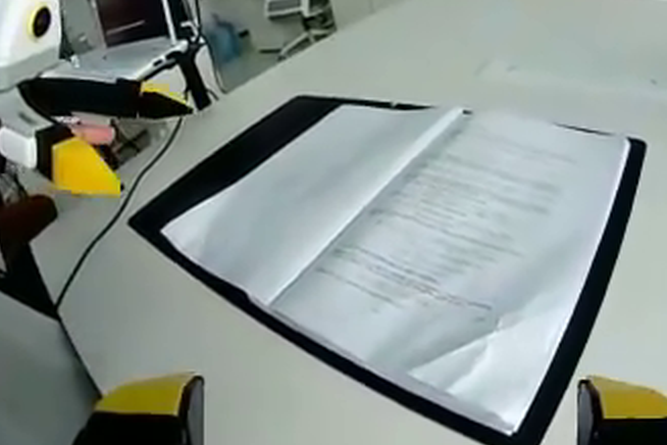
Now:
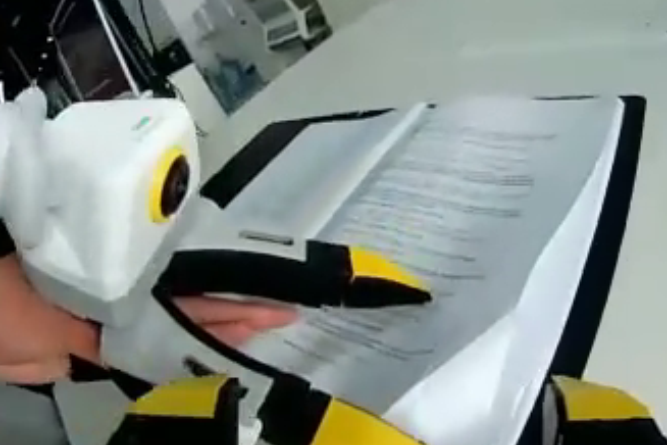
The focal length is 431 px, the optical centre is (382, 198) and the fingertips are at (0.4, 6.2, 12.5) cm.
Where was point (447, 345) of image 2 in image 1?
[497, 304]
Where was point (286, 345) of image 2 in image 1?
[349, 285]
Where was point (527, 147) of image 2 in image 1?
[552, 163]
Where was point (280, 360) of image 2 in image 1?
[343, 299]
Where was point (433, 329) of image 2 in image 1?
[483, 288]
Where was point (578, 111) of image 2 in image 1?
[594, 143]
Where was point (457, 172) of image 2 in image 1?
[495, 171]
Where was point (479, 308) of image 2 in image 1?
[519, 278]
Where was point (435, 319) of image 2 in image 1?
[484, 280]
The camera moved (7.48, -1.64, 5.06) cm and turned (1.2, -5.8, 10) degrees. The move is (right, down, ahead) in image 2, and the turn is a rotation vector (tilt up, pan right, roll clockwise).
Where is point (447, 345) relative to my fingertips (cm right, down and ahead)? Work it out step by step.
Match in image 1: (497, 304)
Lens distortion: small
Without the rotation = (497, 304) rotated by (-1.2, 5.8, -10) degrees = (564, 291)
Disparity in x = 564 - 447 = 117 px
Pixels from centre = 564 - 382 = 182 px
Depth = (focal length * move right - pixels from centre * move ahead) / disparity = (431 * 7.48 - 182 * 5.06) / 117 = (3223.88 - 920.92) / 117 = 2302.96 / 117 = 19.7 cm
Right of the camera ≈ 3.1 cm
Down from the camera ≈ 7.1 cm
Offset = (right, down, depth) - fingertips = (3.1, 7.1, 19.7) - (0.4, 6.2, 12.5) = (2.7, 0.9, 7.2) cm
Is that point where the fingertips would close? no
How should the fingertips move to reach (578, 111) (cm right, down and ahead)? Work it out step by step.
Match in image 1: (594, 143)
Lens distortion: too large to triangulate
Estimated depth ≈ 30.0 cm
Right of the camera ≈ 14.9 cm
Down from the camera ≈ -6.7 cm
Offset = (right, down, depth) - fingertips = (14.9, -6.7, 30.0) - (0.4, 6.2, 12.5) = (14.5, -12.9, 17.5) cm
Is that point where the fingertips would close? no
